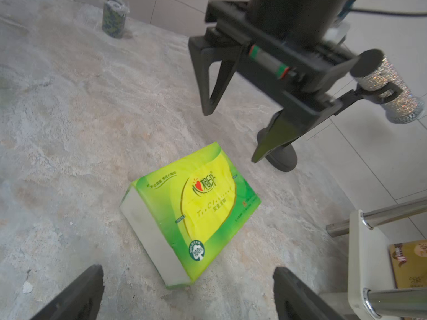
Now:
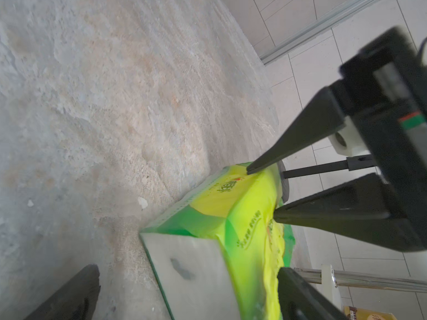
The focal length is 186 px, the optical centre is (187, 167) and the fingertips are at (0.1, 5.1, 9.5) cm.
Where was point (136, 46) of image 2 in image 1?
[110, 116]
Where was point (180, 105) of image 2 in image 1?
[151, 136]
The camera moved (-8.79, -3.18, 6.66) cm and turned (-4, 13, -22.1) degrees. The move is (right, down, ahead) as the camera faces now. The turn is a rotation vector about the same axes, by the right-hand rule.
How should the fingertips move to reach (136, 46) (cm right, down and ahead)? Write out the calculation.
Match in image 1: (110, 116)
Lens distortion: small
With the camera's turn undone = (110, 116) rotated by (4, -13, 22.1) degrees = (85, 57)
Parallax in x = 85 - 136 = -51 px
Pixels from centre = 85 - 187 = -102 px
Depth = (focal length * move right - pixels from centre * move ahead) / parallax = (186 * (-8.79) - (-102) * 6.66) / (-51) = (-1634.94 - (-679.32)) / (-51) = -955.62 / (-51) = 18.7 cm
Right of the camera ≈ -5.1 cm
Down from the camera ≈ -11.4 cm
Offset = (right, down, depth) - fingertips = (-5.1, -11.4, 18.7) - (0.1, 5.1, 9.5) = (-5.2, -16.5, 9.2) cm
Between the fingers? no
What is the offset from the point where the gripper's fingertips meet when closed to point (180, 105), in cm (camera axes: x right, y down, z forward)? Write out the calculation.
Match in image 1: (151, 136)
Lens distortion: small
With the camera's turn undone = (151, 136) rotated by (4, -13, 22.1) degrees = (123, 99)
Parallax in x = 123 - 180 = -57 px
Pixels from centre = 123 - 187 = -64 px
Depth = (focal length * move right - pixels from centre * move ahead) / parallax = (186 * (-8.79) - (-64) * 6.66) / (-57) = (-1634.94 - (-426.24)) / (-57) = -1208.7 / (-57) = 21.2 cm
Right of the camera ≈ -0.8 cm
Down from the camera ≈ -6.6 cm
Offset = (right, down, depth) - fingertips = (-0.8, -6.6, 21.2) - (0.1, 5.1, 9.5) = (-0.9, -11.7, 11.7) cm
Between the fingers? no
